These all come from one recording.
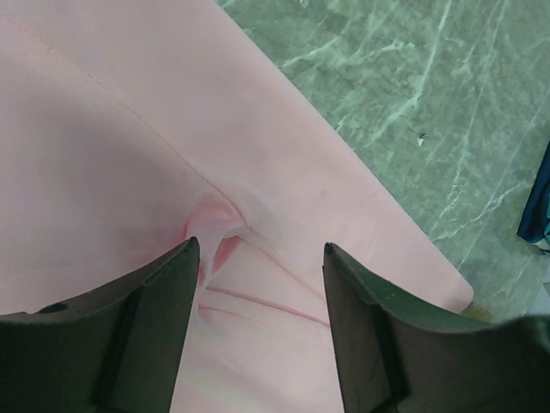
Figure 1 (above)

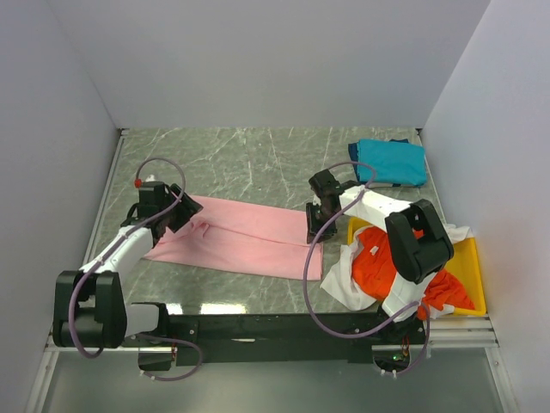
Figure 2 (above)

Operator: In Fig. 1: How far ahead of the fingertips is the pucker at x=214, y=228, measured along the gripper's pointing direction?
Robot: 39 millimetres.
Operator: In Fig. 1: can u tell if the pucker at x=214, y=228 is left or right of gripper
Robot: Left.
